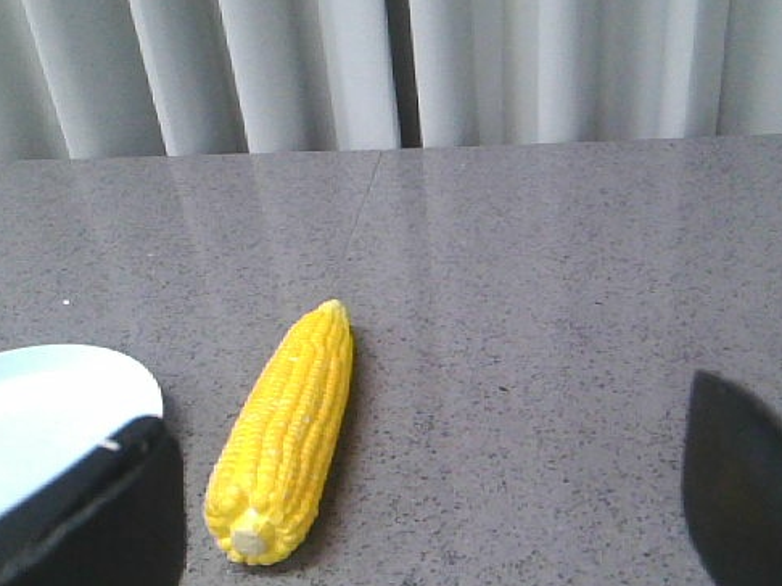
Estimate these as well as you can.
Before I pick it up, is the corn at column 287, row 430 wider than 1.4 inches?
[1] No [2] Yes
2
